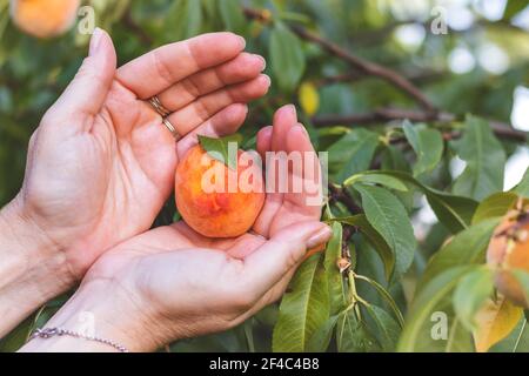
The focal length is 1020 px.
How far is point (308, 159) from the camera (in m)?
0.63
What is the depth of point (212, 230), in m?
0.65
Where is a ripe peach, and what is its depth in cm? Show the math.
Location: (219, 200)
Endpoints: (176, 172), (258, 214)
Span in the image = √((258 - 176)² + (214 - 172)²) = 92 px
Real span ≈ 5.8 cm
Depth = focal length × real span / span in the image = 1020 × 5.8 / 92 = 64.3 cm
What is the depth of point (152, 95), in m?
0.69
